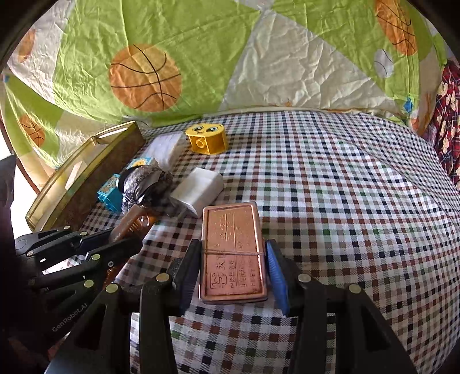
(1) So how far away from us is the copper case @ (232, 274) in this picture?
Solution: 0.100 meters.
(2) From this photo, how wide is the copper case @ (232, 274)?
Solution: 0.040 meters.
